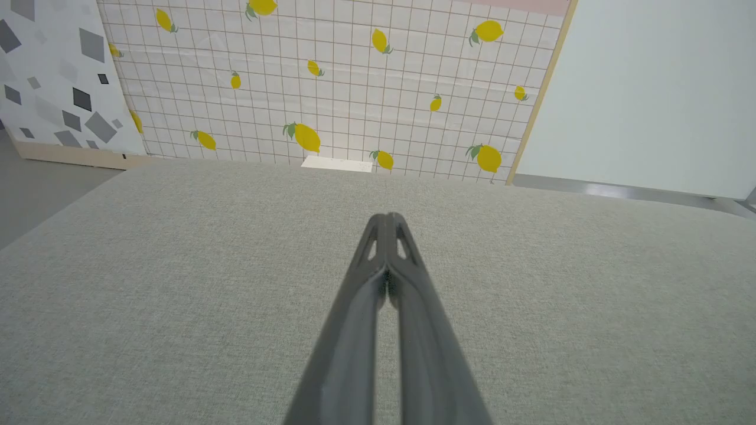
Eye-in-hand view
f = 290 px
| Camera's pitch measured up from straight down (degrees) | 54 |
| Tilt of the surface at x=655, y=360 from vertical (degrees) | 90 |
